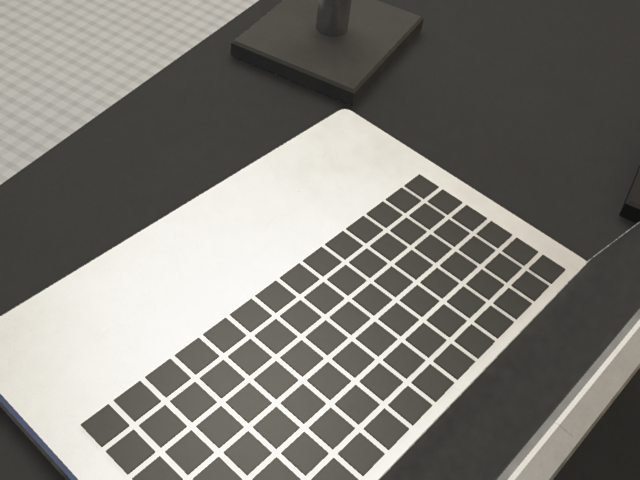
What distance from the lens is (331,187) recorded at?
1.639ft

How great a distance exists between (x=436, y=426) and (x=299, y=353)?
8.5 cm

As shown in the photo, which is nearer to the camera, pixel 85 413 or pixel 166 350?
pixel 85 413

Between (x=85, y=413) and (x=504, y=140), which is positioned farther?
(x=504, y=140)

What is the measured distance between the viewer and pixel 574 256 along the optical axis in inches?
18.86

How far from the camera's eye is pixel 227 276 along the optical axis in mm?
442

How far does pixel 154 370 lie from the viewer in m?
0.394

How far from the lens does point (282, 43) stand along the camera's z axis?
59.9 cm

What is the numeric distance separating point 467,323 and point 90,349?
0.201 metres

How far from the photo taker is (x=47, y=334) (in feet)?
1.324

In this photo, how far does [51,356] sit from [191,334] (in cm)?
7.0

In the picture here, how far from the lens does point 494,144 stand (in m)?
0.565

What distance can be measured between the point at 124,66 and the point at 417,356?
174.6 cm

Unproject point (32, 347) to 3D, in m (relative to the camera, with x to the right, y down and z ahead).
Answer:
(-0.145, 0.054, 0.398)

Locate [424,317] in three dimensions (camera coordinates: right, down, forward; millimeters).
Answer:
(58, 43, 435)

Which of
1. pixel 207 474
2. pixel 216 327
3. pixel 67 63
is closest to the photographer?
pixel 207 474

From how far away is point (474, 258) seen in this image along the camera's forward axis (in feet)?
1.537

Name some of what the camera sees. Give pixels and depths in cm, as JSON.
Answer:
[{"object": "laptop", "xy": [326, 331], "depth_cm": 42.1}]
